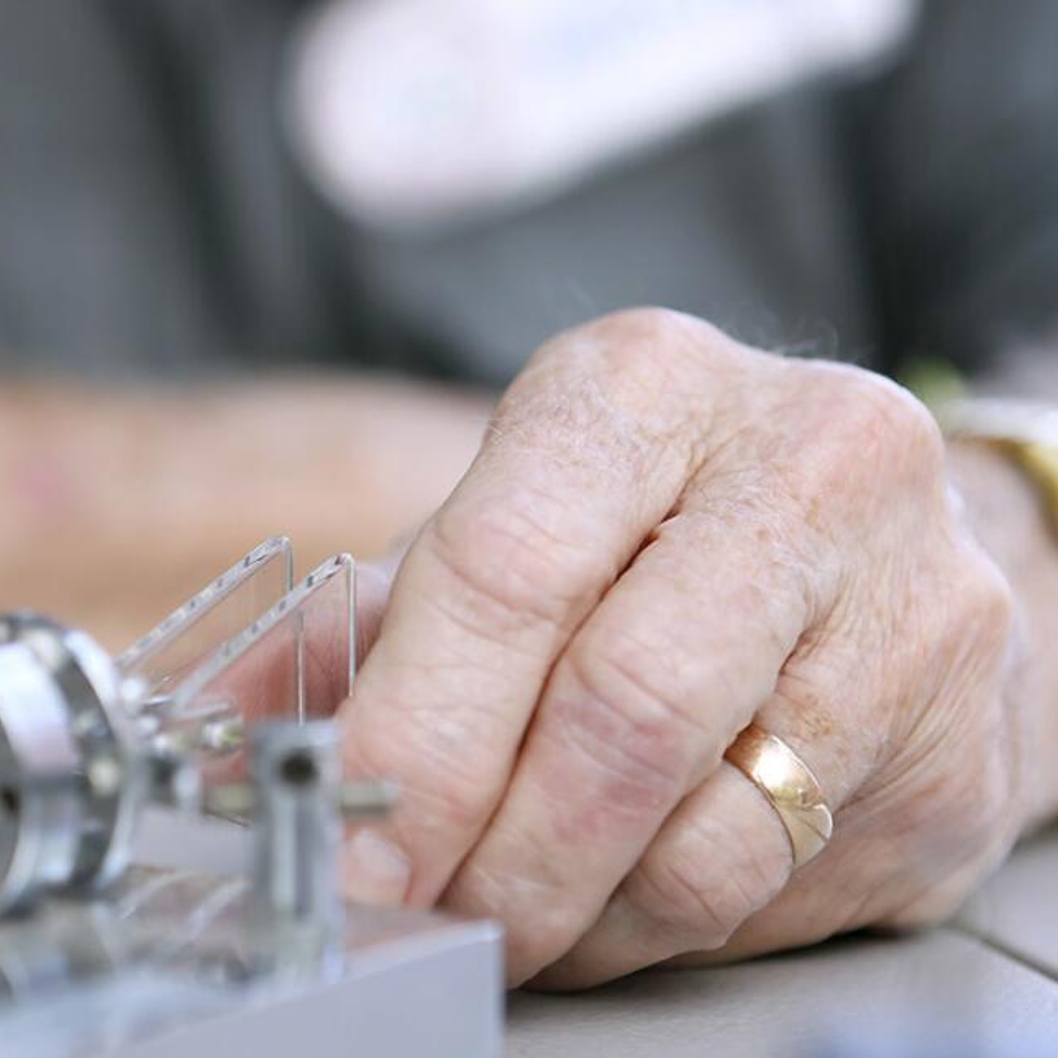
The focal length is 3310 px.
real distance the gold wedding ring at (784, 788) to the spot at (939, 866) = 58 millimetres
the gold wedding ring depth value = 451 millimetres
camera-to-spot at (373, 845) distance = 427 millimetres
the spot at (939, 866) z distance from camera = 498 millimetres
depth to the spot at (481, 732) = 431 millimetres
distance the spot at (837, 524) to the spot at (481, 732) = 70 millimetres
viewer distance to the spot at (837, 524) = 467 millimetres
